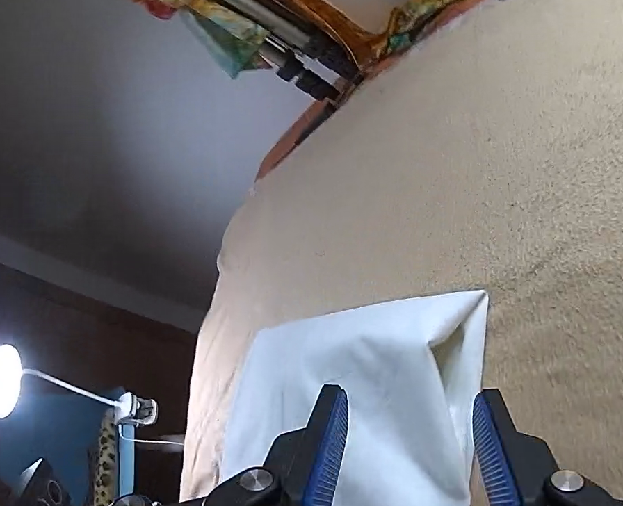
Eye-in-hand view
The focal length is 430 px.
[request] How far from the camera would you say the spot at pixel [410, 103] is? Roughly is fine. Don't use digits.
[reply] thirty-one centimetres
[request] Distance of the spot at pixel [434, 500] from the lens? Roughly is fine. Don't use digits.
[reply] thirteen centimetres
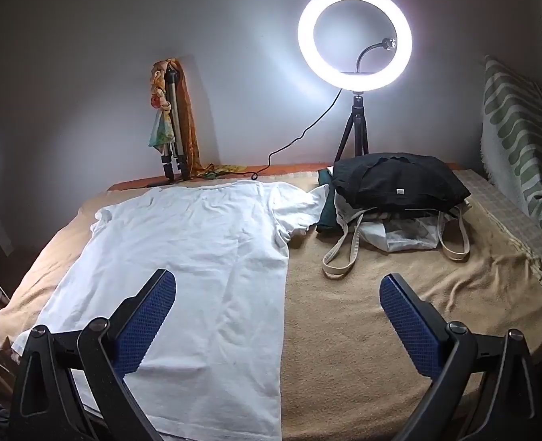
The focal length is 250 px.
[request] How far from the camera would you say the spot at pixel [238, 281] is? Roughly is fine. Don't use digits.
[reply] thirty-three centimetres
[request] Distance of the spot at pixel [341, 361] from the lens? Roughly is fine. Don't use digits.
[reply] twenty-two centimetres
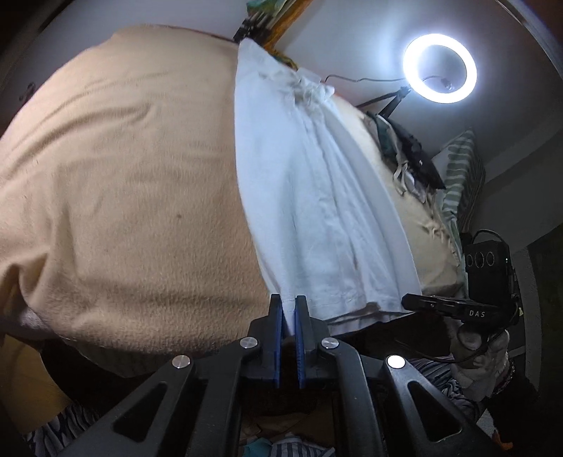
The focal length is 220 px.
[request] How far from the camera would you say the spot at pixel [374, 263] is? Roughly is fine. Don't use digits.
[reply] twenty-one centimetres
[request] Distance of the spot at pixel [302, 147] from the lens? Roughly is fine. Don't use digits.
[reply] twenty-four centimetres
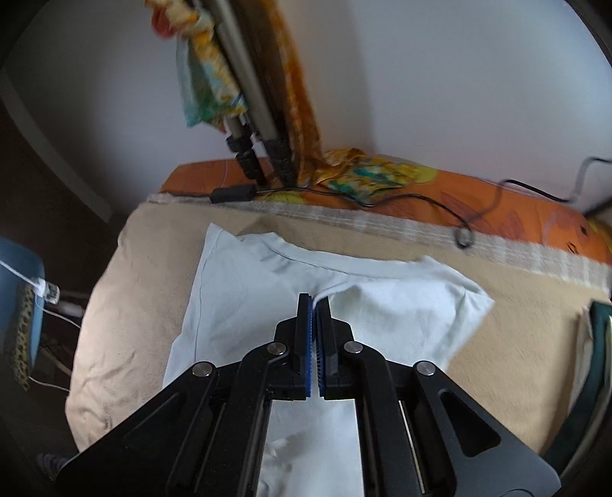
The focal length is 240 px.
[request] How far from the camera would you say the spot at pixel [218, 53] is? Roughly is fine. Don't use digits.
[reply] fourteen centimetres
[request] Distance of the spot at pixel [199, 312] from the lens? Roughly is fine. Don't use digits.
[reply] nineteen centimetres
